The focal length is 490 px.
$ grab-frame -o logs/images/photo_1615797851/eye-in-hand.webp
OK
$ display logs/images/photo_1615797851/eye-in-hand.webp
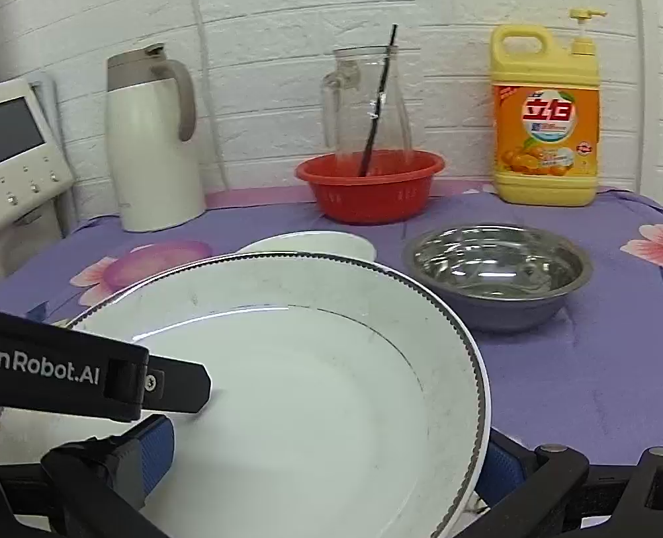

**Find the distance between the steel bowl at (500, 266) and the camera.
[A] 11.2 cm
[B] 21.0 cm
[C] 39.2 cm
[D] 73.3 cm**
[C]

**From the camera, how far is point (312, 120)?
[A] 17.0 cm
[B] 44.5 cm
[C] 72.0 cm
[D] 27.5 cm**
[C]

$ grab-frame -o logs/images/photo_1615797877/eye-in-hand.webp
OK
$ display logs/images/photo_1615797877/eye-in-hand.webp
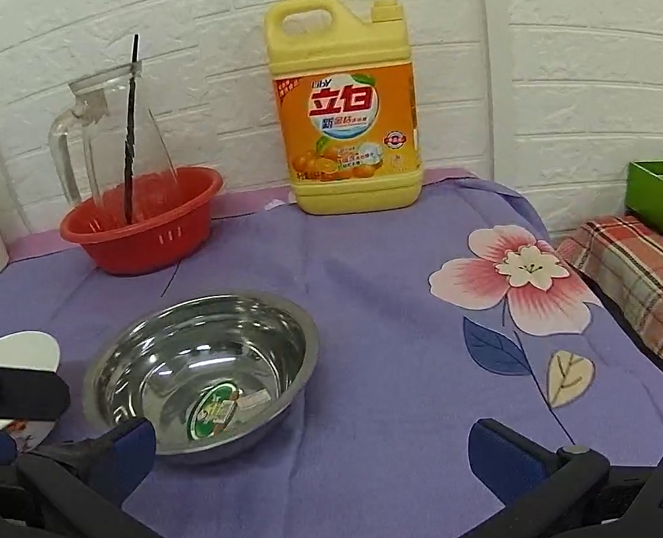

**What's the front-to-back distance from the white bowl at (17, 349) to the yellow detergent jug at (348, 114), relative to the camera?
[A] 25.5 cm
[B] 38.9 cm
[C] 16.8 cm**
[C]

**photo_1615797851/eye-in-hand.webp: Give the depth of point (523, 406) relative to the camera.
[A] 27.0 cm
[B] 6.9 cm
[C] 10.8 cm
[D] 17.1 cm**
[A]

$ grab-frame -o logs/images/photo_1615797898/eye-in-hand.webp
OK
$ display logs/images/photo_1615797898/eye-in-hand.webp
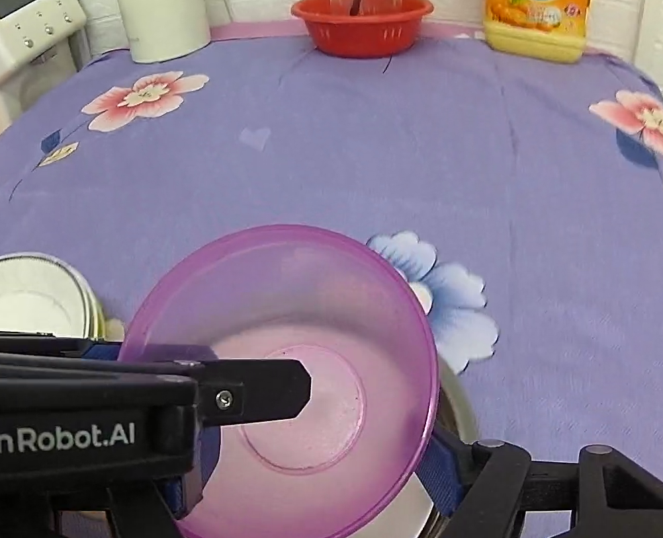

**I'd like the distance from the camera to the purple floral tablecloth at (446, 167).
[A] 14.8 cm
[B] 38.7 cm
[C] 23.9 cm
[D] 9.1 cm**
[B]

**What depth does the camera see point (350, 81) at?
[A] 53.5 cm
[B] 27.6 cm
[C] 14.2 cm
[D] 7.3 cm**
[A]

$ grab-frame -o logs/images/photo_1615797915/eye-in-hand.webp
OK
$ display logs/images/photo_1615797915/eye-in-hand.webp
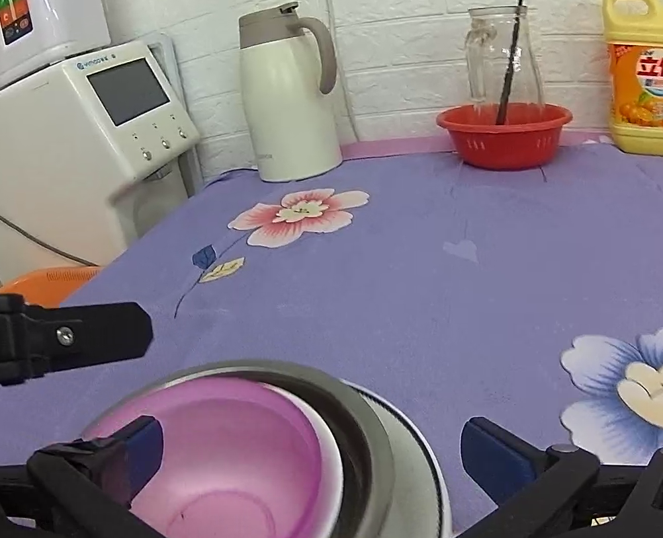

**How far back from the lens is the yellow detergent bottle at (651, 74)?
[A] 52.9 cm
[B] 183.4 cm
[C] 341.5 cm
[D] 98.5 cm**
[A]

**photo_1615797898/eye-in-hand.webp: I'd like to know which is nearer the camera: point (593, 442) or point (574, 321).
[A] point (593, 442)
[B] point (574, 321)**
[A]

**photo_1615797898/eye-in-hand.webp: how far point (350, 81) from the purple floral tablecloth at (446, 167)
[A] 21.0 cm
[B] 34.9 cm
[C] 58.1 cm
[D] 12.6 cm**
[A]

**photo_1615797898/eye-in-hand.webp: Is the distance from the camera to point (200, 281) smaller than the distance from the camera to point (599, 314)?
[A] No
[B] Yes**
[B]

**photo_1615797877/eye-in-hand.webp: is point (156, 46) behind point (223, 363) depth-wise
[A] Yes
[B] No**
[A]

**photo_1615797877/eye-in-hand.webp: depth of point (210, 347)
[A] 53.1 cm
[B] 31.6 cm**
[B]

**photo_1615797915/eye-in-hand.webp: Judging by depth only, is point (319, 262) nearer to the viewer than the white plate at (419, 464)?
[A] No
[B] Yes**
[A]

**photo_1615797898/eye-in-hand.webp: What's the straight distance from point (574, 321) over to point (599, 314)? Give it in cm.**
1.9 cm

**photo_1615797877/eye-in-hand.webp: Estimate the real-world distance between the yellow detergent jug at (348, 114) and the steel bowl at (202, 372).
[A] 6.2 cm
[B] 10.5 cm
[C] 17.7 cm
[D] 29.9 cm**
[D]

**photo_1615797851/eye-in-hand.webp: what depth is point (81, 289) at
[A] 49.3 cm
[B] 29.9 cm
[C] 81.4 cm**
[A]

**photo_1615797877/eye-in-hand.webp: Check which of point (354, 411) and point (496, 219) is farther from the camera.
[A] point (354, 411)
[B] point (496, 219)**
[B]

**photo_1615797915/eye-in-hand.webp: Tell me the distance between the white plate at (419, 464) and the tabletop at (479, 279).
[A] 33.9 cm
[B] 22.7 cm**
[B]

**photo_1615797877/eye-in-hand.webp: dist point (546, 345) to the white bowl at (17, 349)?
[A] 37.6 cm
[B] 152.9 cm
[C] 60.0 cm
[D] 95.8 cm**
[A]

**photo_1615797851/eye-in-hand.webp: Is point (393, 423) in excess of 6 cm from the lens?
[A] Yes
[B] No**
[A]

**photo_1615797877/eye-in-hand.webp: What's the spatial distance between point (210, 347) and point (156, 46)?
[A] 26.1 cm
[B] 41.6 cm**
[B]

